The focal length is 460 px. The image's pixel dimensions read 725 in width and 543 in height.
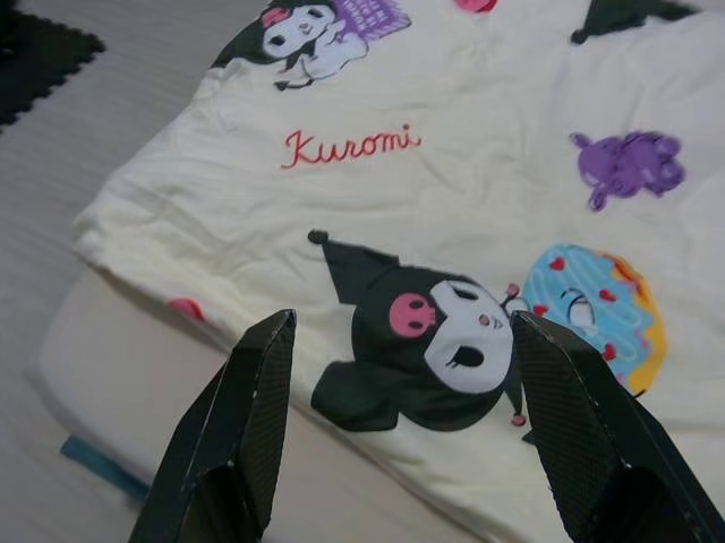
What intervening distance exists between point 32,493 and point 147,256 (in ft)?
2.12

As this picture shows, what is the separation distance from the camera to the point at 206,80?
60.1 cm

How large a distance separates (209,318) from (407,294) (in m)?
0.17

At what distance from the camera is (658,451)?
0.224 feet

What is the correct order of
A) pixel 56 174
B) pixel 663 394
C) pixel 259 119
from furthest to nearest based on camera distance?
pixel 56 174 → pixel 259 119 → pixel 663 394

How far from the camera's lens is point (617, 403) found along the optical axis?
7.5 centimetres

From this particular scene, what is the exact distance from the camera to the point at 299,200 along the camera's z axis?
44.9 centimetres

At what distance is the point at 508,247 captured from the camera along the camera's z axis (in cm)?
42.1

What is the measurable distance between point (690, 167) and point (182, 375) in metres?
0.53

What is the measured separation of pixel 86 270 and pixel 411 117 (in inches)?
14.65

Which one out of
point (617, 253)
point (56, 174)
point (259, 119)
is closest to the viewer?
point (617, 253)

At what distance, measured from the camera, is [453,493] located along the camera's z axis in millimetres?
324

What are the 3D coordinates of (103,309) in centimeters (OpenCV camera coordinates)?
(-24.7, 3.8, 43.9)

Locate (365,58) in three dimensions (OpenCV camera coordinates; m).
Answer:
(0.003, -0.249, 0.540)

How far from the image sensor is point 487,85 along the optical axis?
1.717 feet

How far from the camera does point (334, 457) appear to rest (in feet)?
1.20

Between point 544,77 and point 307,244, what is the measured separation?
344 millimetres

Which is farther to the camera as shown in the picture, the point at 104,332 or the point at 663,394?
the point at 104,332

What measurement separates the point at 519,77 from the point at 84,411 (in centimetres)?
56.2

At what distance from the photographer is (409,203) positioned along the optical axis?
44.7 centimetres

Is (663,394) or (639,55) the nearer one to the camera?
(663,394)

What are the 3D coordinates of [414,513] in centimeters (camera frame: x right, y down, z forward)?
(3.9, 18.3, 34.8)

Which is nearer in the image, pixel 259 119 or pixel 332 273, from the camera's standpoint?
pixel 332 273
